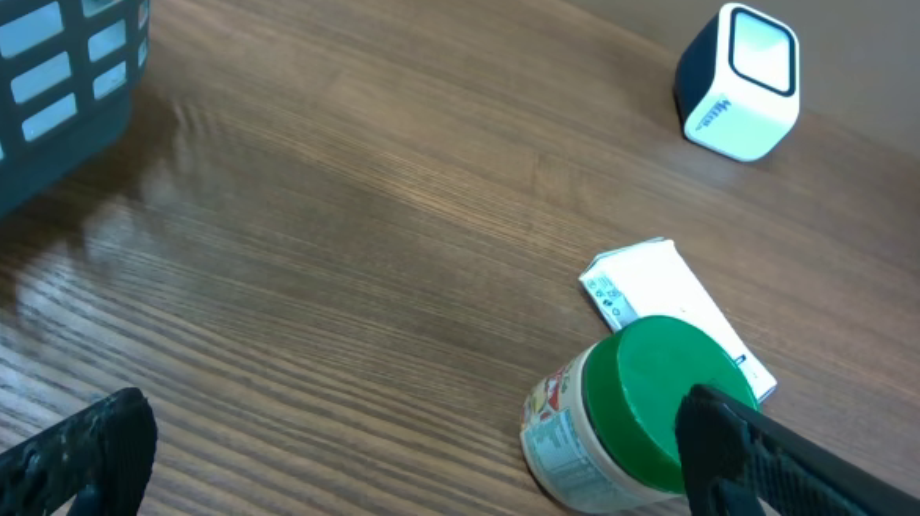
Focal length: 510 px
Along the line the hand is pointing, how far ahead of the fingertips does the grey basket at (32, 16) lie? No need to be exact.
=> Approximately 12 centimetres.
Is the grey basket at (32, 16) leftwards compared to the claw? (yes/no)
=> Yes
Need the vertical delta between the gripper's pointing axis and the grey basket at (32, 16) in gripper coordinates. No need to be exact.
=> The grey basket at (32, 16) is 6 centimetres up.
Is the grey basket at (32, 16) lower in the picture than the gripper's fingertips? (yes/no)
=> No.
